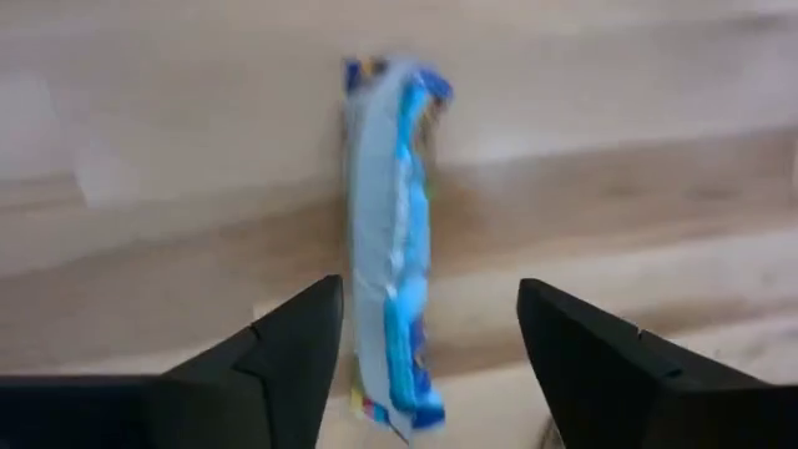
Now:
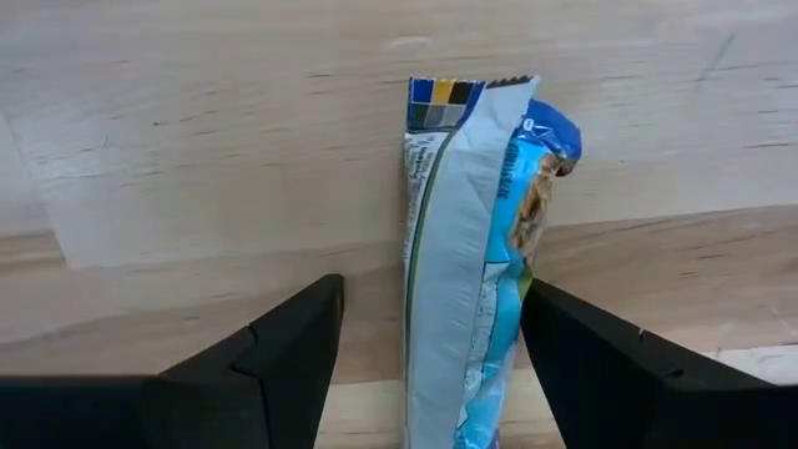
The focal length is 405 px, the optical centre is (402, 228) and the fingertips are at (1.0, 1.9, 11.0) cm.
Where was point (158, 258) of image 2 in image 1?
[161, 195]
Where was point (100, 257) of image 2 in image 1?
[113, 196]
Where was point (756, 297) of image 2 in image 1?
[598, 215]
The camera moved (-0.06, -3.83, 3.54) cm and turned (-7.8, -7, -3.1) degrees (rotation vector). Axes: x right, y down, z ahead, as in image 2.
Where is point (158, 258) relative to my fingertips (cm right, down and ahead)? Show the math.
Same point in image 1: (161, 195)
Lens distortion: small
Without the rotation = (161, 195) rotated by (7.8, 7, 3.1) degrees = (223, 131)
Shift in y = 131 - 258 = -127 px
Pixels from centre = 131 - 228 = -97 px
Depth = (focal length * move down - pixels from centre * move ahead) / shift = (405 * (-3.83) - (-97) * 3.54) / (-127) = (-1551.15 - (-343.38)) / (-127) = -1207.77 / (-127) = 9.5 cm
Right of the camera = (x - centre x) * depth / focal length = (158 - 402) * 9.5 / 405 = -5.7 cm
Down from the camera = (y - centre y) * depth / focal length = (258 - 228) * 9.5 / 405 = 0.7 cm
From the fingertips = (right, down, depth) - fingertips = (-5.7, 0.7, 9.5) - (1.0, 1.9, 11.0) = (-6.7, -1.2, -1.5) cm
If I closed now, would that point be between the fingertips? no
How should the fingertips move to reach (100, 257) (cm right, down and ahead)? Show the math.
Same point in image 1: (113, 196)
Lens distortion: small
Without the rotation = (113, 196) rotated by (7.8, 7, 3.1) degrees = (180, 130)
Shift in y = 130 - 257 = -127 px
Pixels from centre = 130 - 228 = -98 px
Depth = (focal length * move down - pixels from centre * move ahead) / shift = (405 * (-3.83) - (-98) * 3.54) / (-127) = (-1551.15 - (-346.92)) / (-127) = -1204.23 / (-127) = 9.5 cm
Right of the camera = (x - centre x) * depth / focal length = (100 - 402) * 9.5 / 405 = -7.1 cm
Down from the camera = (y - centre y) * depth / focal length = (257 - 228) * 9.5 / 405 = 0.7 cm
From the fingertips = (right, down, depth) - fingertips = (-7.1, 0.7, 9.5) - (1.0, 1.9, 11.0) = (-8.1, -1.2, -1.5) cm
If I closed now, would that point be between the fingertips? no
